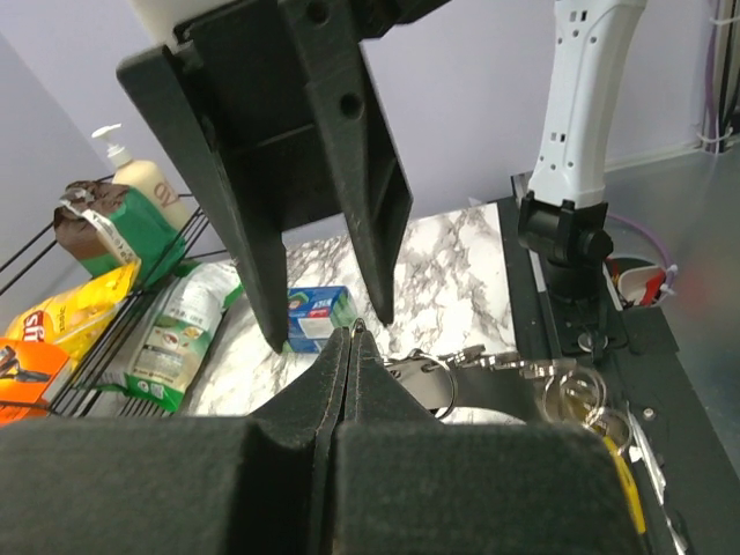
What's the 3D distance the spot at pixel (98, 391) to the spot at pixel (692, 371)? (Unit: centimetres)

Looks like 78.6 centimeters.

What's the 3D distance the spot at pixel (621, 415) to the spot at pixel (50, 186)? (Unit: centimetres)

Looks like 90.1 centimeters.

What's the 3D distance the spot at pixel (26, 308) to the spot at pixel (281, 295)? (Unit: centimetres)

Looks like 70.1 centimeters.

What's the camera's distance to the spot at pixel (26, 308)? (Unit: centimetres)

I'd say 68.9 centimeters.

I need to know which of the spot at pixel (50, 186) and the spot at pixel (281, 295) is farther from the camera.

I think the spot at pixel (50, 186).

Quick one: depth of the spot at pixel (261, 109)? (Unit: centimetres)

It's 18.5 centimeters away.

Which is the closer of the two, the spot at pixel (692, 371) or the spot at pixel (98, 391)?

The spot at pixel (692, 371) is closest.

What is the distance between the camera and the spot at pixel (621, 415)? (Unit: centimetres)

It's 43.9 centimeters away.

